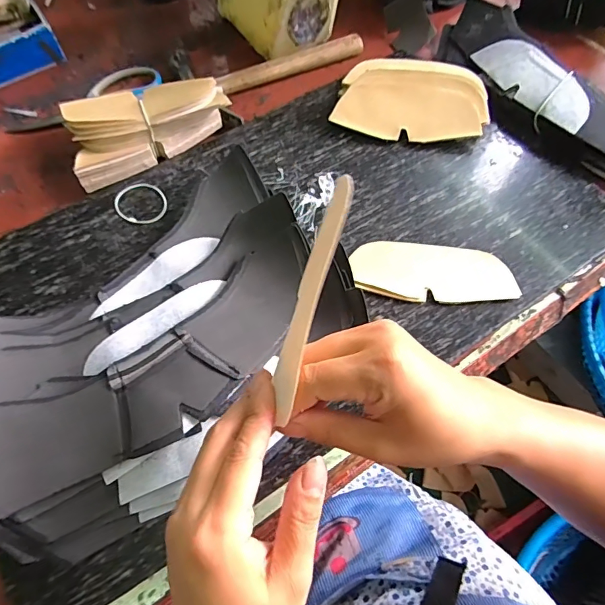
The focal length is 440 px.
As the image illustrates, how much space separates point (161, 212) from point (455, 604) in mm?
453

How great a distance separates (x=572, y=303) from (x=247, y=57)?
0.509m

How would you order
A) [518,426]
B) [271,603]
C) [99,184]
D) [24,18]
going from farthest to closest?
[24,18] → [99,184] → [518,426] → [271,603]

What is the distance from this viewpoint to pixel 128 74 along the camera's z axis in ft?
1.835

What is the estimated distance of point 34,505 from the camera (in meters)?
0.316

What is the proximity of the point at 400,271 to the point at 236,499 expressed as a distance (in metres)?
0.285

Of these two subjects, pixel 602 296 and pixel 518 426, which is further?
pixel 602 296

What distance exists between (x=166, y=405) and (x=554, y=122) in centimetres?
50.1

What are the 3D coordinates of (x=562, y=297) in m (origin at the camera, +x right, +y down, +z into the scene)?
(0.266, -0.005, 0.453)

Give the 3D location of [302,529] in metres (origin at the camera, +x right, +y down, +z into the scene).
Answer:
(0.000, 0.110, 0.215)

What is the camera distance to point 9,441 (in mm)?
323

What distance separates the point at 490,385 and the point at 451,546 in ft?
0.810

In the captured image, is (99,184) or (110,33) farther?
(110,33)

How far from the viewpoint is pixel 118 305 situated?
0.391 meters

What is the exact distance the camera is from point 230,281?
395 millimetres

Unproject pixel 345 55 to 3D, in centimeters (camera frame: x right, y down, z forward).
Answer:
(5.5, -32.3, 57.8)

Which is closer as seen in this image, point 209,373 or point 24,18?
point 209,373

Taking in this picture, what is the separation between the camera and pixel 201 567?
7.72 inches

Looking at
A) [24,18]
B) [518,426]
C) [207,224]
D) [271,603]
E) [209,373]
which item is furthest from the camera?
[24,18]

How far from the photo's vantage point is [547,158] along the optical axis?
516mm

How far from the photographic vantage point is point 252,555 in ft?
0.682

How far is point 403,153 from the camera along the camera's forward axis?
0.509m

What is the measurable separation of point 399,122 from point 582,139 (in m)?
0.197
